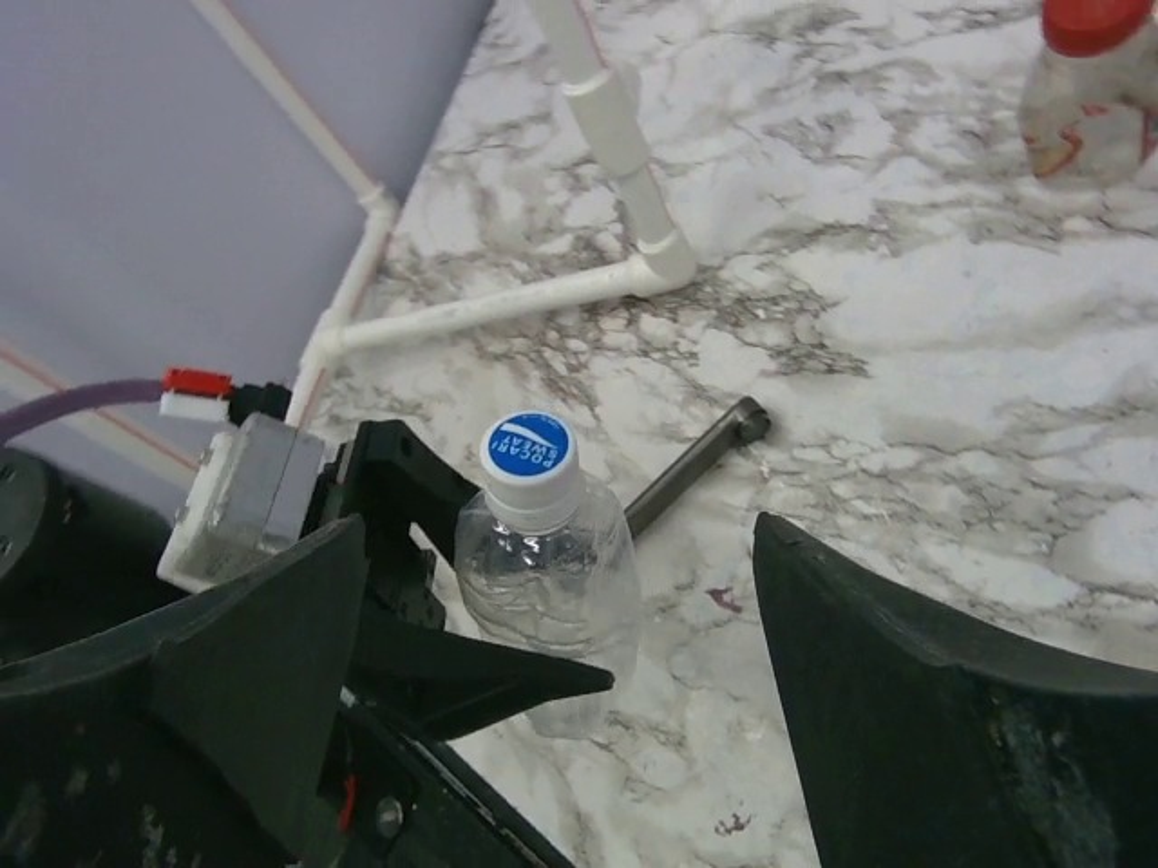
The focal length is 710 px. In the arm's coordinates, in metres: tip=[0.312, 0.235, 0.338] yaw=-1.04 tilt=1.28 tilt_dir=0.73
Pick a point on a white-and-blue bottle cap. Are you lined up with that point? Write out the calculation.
White-and-blue bottle cap: at (529, 451)
Going straight down, the gripper lands at: (895, 630)
Error right in the picture ≈ -0.038 m
Error up in the picture ≈ 0.036 m
Picture right, in the arm's axes = (cos(yaw), sin(yaw)) = (cos(-1.04), sin(-1.04)) = (0.506, -0.862)
Picture up, in the arm's axes = (-sin(yaw), cos(yaw)) = (0.862, 0.506)
Move = error right × picture right + error up × picture up = -0.038 × (0.506, -0.862) + 0.036 × (0.862, 0.506) = (0.012, 0.051) m
Goal = tip + move = (0.312, 0.235) + (0.012, 0.051) = (0.324, 0.286) m
Distance to move = √(0.012² + 0.051²) = 0.052 m
Lined up (within 0.02 m)? 0.052 ≥ 0.02, so no
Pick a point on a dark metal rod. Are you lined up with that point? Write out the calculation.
Dark metal rod: at (746, 424)
Going straight down, the gripper lands at: (895, 630)
Error right in the picture ≈ -0.066 m
Error up in the picture ≈ 0.132 m
Picture right, in the arm's axes = (cos(yaw), sin(yaw)) = (cos(-1.04), sin(-1.04)) = (0.506, -0.862)
Picture up, in the arm's axes = (-sin(yaw), cos(yaw)) = (0.862, 0.506)
Move = error right × picture right + error up × picture up = -0.066 × (0.506, -0.862) + 0.132 × (0.862, 0.506) = (0.080, 0.124) m
Goal = tip + move = (0.312, 0.235) + (0.080, 0.124) = (0.392, 0.359) m
Distance to move = √(0.080² + 0.124²) = 0.148 m
Lined up (within 0.02 m)? 0.148 ≥ 0.02, so no
